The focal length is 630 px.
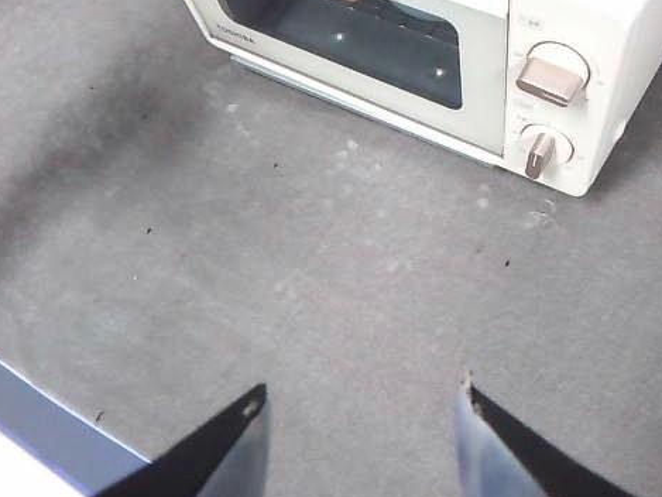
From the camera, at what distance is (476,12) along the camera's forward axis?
36.1cm

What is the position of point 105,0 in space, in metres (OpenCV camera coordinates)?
(-0.235, -0.259, 0.696)

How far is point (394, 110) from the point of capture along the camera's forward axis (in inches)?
20.10

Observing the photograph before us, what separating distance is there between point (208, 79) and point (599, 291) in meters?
0.400

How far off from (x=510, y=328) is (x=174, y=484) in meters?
0.397

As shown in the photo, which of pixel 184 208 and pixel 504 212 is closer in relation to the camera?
pixel 504 212

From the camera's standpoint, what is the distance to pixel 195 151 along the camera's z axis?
585 millimetres

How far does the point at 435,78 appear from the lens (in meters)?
0.453

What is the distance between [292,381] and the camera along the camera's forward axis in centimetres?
47.2

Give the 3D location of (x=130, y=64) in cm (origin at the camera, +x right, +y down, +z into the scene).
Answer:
(-19.6, -18.0, 64.8)

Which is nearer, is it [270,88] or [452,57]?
[452,57]

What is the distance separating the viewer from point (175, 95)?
619 millimetres

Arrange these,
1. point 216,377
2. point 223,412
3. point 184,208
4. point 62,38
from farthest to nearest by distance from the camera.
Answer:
point 62,38, point 184,208, point 216,377, point 223,412

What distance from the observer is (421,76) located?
464mm

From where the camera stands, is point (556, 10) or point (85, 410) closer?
point (556, 10)

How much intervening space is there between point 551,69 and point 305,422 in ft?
0.936

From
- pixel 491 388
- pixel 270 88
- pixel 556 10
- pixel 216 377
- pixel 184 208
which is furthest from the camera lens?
pixel 270 88

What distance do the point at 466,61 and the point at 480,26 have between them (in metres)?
0.039

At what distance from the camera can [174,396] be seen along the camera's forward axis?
488 mm

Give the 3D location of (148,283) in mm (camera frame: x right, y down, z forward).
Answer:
(-150, 29, 536)

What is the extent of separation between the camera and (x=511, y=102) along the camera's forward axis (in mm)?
404

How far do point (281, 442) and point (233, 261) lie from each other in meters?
0.154

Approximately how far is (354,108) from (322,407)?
0.816 feet
